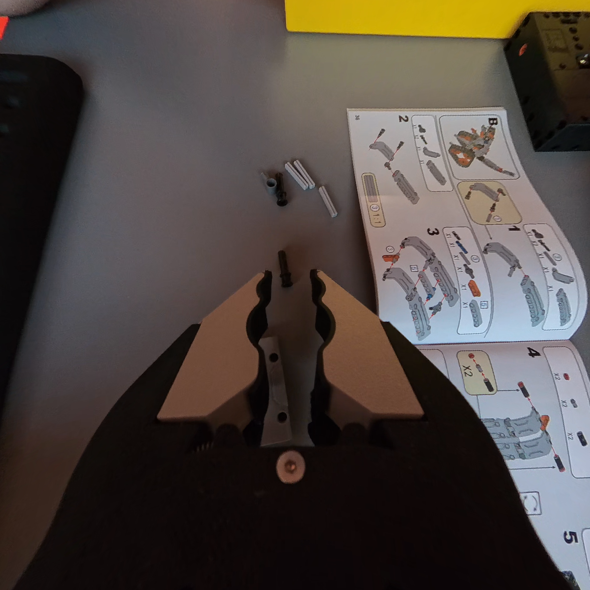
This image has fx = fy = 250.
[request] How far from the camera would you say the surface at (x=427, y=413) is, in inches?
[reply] 2.5 in.
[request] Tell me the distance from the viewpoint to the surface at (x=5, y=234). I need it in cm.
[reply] 14.3 cm.
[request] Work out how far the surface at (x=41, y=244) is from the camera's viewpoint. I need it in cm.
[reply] 15.6 cm.
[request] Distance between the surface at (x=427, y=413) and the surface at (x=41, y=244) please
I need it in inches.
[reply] 8.8 in.
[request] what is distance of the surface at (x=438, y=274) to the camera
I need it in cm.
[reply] 14.7 cm.
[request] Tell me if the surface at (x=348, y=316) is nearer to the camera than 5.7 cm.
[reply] No.
